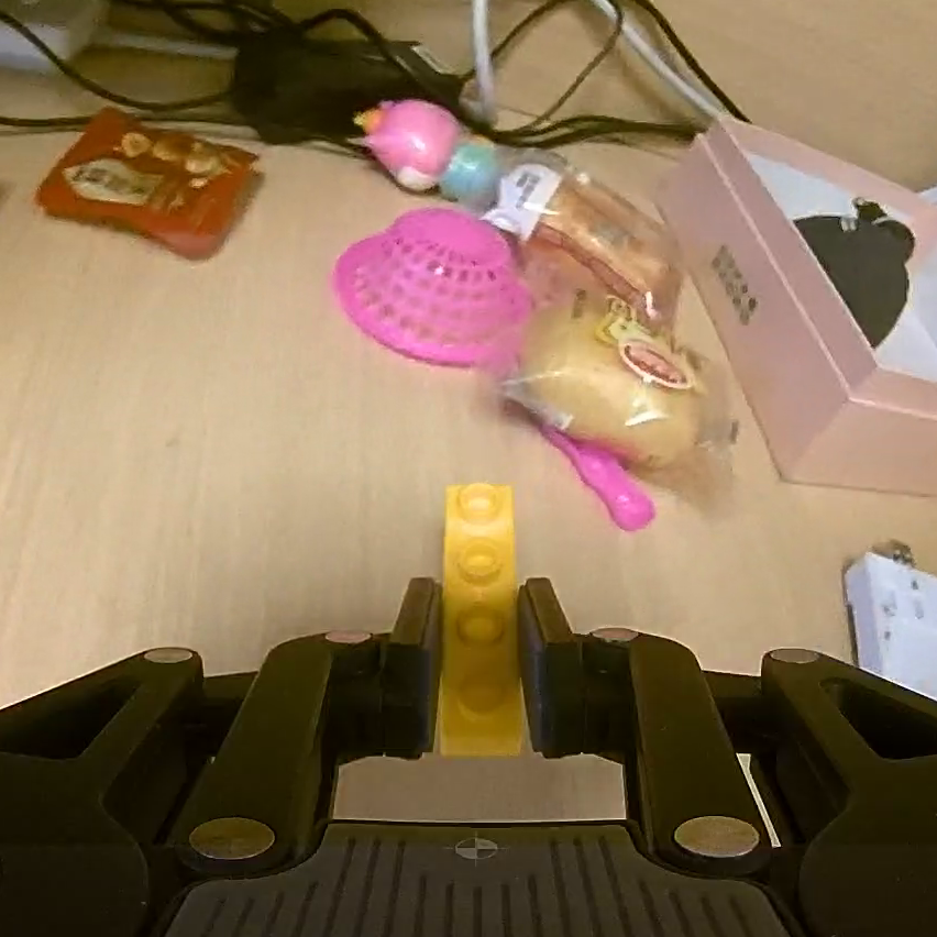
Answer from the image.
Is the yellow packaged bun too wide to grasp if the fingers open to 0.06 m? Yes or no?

No

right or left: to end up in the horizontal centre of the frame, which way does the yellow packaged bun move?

Left

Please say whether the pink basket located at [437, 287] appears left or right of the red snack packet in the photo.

Right

